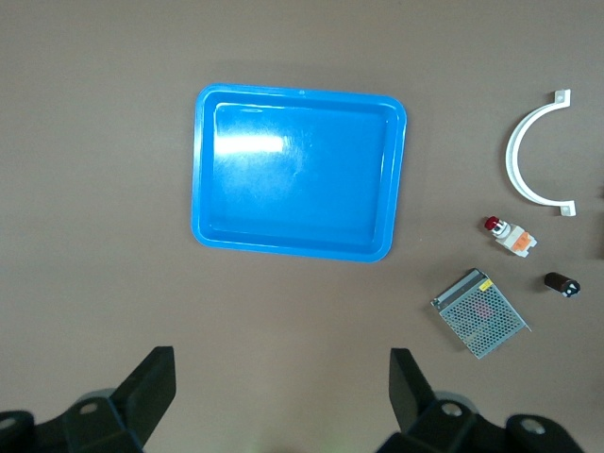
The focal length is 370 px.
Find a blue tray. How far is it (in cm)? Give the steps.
Pixel: (200, 170)
Endpoints: (194, 162), (399, 181)
Span in pixels = sqrt((399 - 194)**2 + (181 - 162)**2) = 206 px
True span ~ 33.3 cm
Distance from the camera = focal length * true span / span in pixels = 370 * 33.3 / 206 = 59.8 cm
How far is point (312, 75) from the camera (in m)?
0.589
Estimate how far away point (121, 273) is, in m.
0.661
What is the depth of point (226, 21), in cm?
58.2
